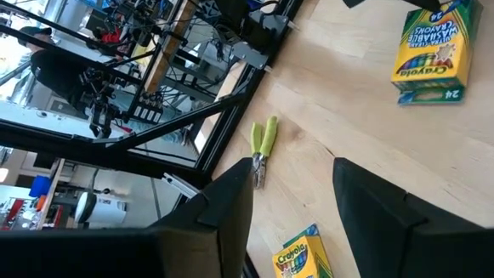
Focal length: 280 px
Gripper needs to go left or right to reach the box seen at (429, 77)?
Hmm, right.
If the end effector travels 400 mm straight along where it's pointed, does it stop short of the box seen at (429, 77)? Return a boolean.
False
